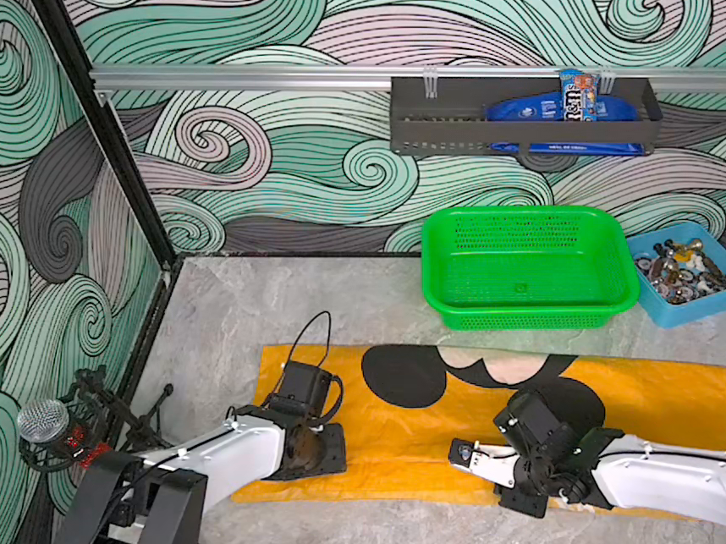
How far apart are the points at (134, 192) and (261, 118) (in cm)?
28.5
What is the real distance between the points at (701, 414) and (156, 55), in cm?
104.3
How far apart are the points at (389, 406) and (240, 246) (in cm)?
51.1
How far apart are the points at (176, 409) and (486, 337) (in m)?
0.542
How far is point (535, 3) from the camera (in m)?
0.902
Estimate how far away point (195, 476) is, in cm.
48.5
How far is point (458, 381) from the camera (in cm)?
104.1
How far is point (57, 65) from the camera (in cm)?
93.1
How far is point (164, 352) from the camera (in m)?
1.093
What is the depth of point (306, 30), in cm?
93.3
